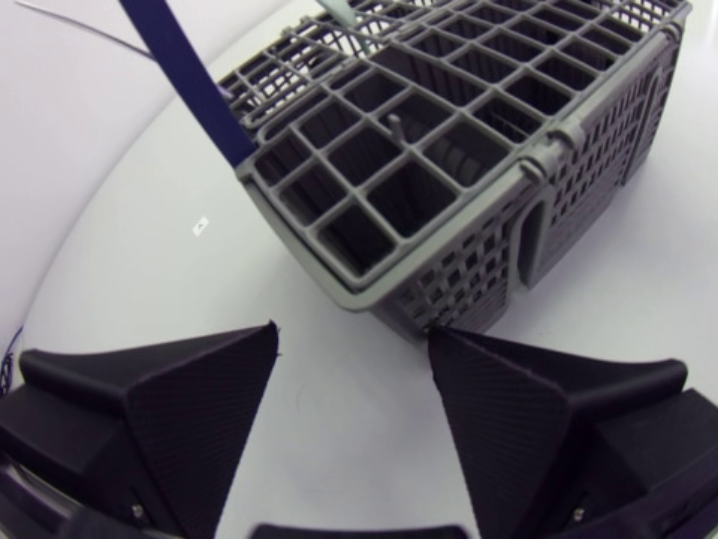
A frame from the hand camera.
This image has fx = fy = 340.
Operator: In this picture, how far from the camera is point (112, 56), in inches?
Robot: roughly 14.9 inches
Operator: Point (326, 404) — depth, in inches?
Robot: roughly 7.2 inches
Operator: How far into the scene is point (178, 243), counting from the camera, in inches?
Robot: roughly 11.6 inches
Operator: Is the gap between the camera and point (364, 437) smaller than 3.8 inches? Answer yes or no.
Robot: no
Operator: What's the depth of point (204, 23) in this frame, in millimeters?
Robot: roughly 461 millimeters
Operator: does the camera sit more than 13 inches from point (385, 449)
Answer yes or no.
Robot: no
